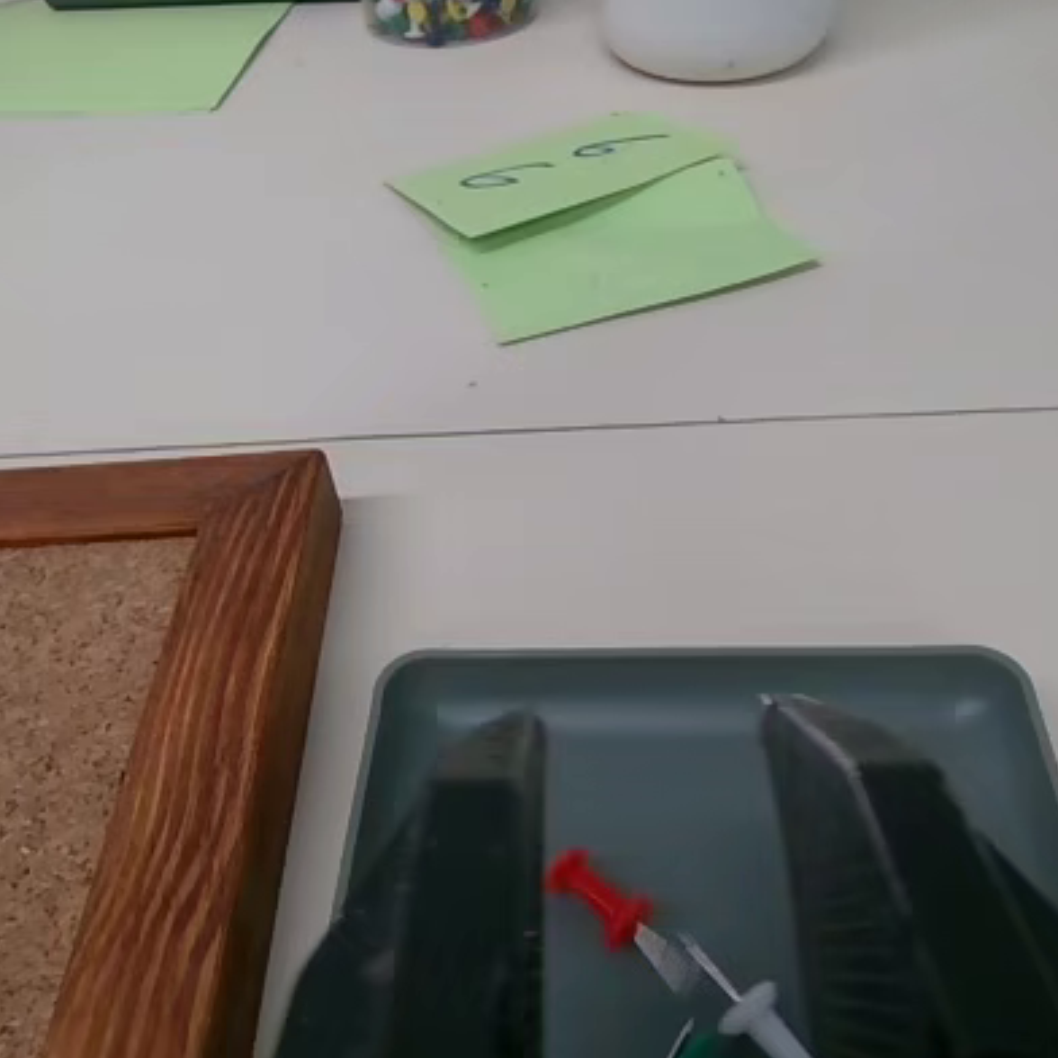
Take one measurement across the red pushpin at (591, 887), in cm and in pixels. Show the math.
Real span ≈ 1.4 cm
Endpoints: (560, 859), (638, 930)
Span in pixels = √((638 − 560)² + (930 − 859)²) = 105 px
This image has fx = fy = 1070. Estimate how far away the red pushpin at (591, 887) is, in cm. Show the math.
Depth = focal length × real span ÷ span in pixels = 1070 × 1.4 ÷ 105 = 14.3 cm
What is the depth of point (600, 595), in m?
0.18
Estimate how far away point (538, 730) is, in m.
0.09
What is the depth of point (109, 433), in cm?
21.7
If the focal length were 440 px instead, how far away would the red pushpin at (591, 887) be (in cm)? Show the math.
Depth = focal length × real span ÷ span in pixels = 440 × 1.4 ÷ 105 = 5.9 cm
